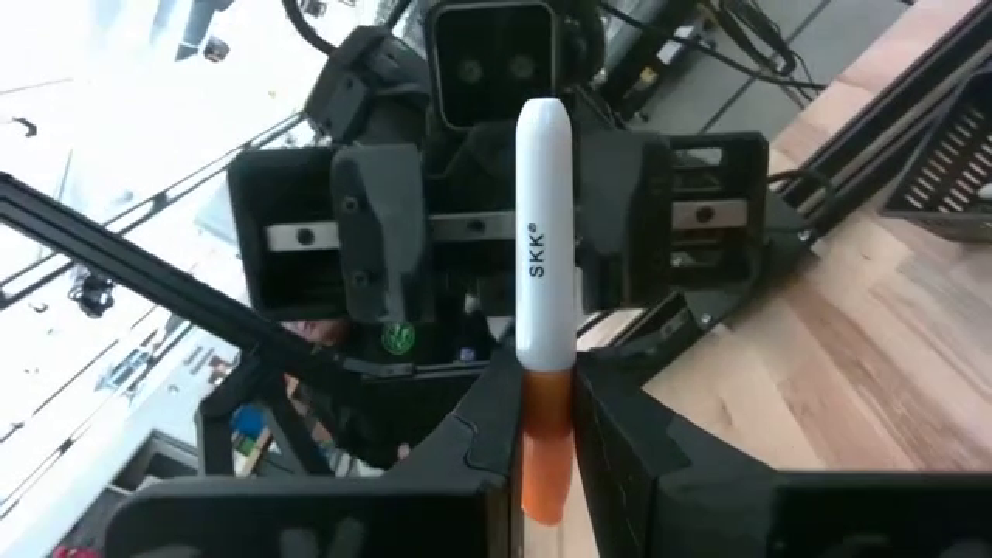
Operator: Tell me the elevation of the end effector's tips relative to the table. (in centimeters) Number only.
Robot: 27.1
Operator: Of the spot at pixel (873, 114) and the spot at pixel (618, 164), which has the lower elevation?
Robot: spot at pixel (873, 114)
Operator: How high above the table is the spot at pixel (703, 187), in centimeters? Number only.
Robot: 22.8
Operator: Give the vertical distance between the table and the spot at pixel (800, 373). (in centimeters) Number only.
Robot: 0.0
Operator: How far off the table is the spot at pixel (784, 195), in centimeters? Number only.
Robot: 1.9
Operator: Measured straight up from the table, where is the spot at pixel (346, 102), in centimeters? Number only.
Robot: 35.7
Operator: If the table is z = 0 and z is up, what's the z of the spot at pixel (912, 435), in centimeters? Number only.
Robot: 0.0
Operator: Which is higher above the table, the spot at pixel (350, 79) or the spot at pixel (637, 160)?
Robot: spot at pixel (350, 79)
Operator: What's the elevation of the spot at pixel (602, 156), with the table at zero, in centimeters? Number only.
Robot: 26.6
